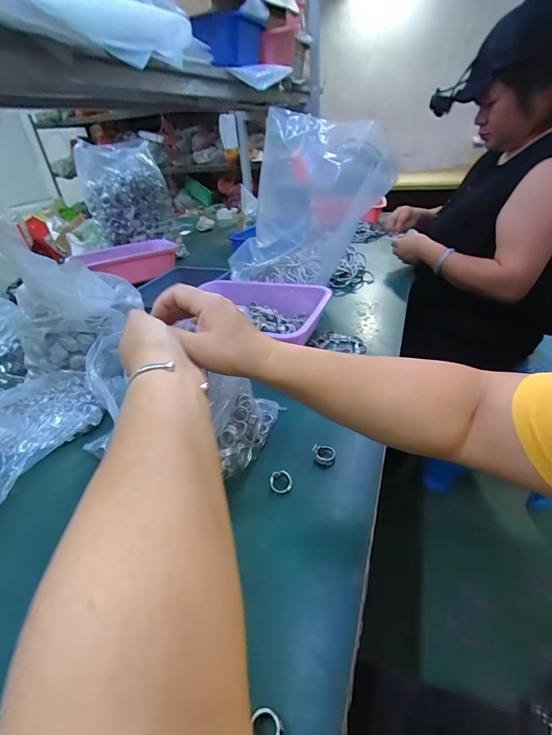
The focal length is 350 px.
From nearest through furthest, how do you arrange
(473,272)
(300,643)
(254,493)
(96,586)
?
(96,586) < (300,643) < (254,493) < (473,272)

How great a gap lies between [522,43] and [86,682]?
88.6cm

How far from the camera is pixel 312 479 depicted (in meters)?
0.426

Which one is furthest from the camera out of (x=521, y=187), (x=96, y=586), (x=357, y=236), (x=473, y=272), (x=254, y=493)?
(x=357, y=236)

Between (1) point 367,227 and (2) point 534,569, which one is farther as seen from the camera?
(1) point 367,227

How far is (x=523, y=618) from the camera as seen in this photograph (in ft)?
3.069

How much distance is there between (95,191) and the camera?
1.089 m

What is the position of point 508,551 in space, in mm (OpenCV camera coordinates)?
(658, 521, 997)

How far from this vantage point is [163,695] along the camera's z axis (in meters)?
0.094

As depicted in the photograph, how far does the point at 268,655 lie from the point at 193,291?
310mm

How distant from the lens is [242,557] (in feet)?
1.160

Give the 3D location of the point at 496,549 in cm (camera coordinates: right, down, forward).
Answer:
(63.3, 52.3, 100.8)

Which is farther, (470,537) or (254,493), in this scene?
(470,537)

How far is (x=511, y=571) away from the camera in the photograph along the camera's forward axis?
0.980 meters

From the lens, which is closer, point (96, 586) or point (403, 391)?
point (96, 586)

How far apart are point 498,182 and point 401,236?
217mm

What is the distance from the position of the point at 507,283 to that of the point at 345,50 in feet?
6.635

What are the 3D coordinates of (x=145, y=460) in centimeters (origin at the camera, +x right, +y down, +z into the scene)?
(-6.2, 4.5, 16.9)

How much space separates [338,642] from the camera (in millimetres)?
288

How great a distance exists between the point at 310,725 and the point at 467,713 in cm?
19.6

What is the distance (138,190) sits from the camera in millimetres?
1109

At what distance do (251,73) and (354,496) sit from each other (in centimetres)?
86.6

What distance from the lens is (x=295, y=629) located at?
29.6 centimetres
